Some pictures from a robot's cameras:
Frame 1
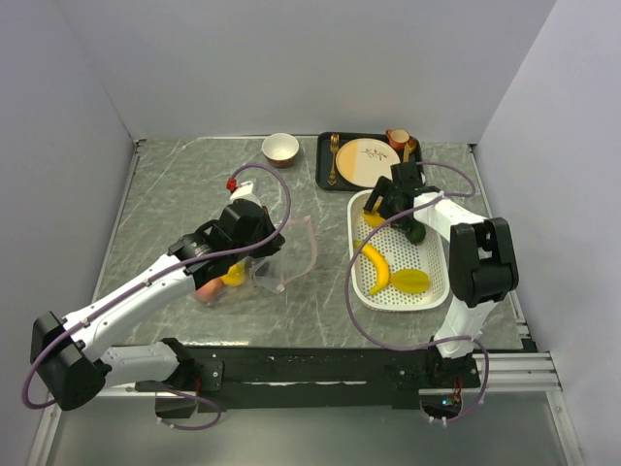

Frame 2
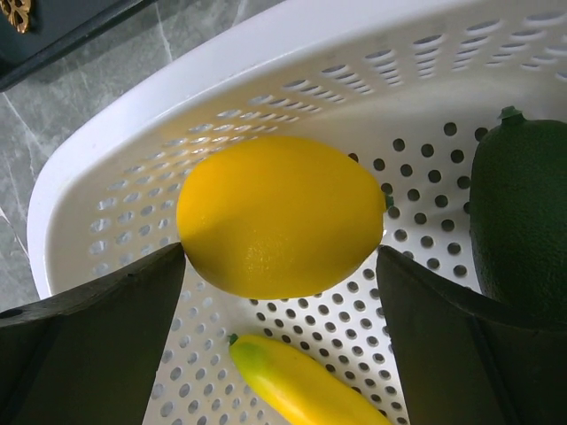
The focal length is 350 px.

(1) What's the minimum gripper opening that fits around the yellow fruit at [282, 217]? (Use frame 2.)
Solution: 8.5cm
